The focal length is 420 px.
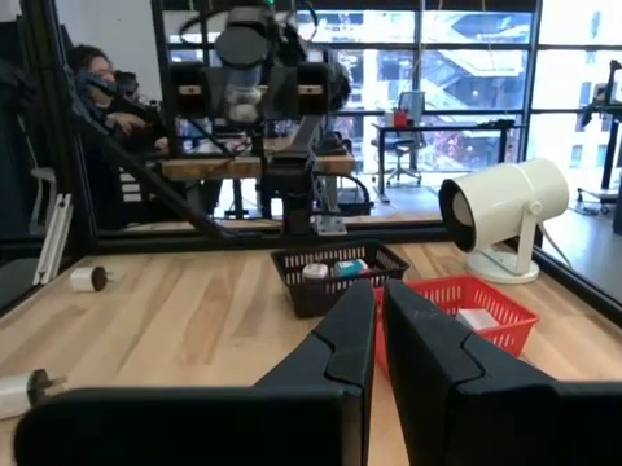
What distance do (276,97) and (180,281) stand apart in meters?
0.30

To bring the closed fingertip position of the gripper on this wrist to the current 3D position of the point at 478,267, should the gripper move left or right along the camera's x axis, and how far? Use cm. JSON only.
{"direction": "right", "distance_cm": 22.7}

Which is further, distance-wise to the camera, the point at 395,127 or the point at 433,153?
the point at 433,153

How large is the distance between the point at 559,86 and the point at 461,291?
4478 millimetres

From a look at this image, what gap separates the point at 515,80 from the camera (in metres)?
3.99

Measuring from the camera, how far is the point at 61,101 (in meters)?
0.67

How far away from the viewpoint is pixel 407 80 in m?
4.00

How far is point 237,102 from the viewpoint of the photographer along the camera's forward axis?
480mm

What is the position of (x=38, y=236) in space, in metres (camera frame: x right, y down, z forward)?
(-0.481, 0.006, 0.786)

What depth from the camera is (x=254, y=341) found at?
46.5cm

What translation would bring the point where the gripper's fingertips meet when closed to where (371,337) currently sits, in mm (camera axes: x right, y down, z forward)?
(-9, 1, -35)

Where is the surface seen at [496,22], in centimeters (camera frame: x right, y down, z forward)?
(176.9, -200.6, 384.5)

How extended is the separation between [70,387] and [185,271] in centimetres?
26.7

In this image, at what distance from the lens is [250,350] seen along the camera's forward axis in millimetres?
449

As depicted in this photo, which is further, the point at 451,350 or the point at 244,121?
the point at 244,121

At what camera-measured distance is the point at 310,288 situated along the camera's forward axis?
49.1 cm

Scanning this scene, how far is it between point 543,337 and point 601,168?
4071mm

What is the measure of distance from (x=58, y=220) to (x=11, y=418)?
1.276ft

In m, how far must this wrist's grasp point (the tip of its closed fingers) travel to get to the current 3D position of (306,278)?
0.45

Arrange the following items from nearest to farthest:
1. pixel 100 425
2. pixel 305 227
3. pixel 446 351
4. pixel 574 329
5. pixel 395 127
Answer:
pixel 100 425 → pixel 446 351 → pixel 574 329 → pixel 305 227 → pixel 395 127

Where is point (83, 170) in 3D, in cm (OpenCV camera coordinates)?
(-36.3, -10.1, 70.6)

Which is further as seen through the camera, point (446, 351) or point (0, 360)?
point (0, 360)

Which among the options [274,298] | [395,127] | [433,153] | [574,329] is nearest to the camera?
[574,329]

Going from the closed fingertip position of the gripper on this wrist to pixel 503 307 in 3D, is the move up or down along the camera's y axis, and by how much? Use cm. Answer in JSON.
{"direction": "down", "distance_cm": 5.9}

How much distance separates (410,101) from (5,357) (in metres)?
3.83

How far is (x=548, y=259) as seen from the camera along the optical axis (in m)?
0.59

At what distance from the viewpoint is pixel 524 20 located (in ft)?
12.57
